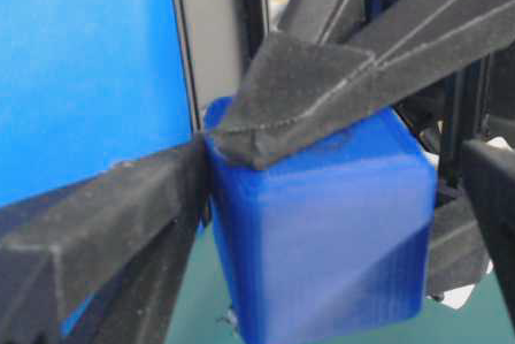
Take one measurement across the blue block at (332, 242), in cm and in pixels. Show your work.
True size ≈ 4.0 cm
Endpoints: (313, 145), (350, 332)
Size in the image = √((350 − 313)² + (332 − 145)²) = 191 px
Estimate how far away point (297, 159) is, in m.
0.14
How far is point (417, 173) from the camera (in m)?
0.14
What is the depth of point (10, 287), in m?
0.08
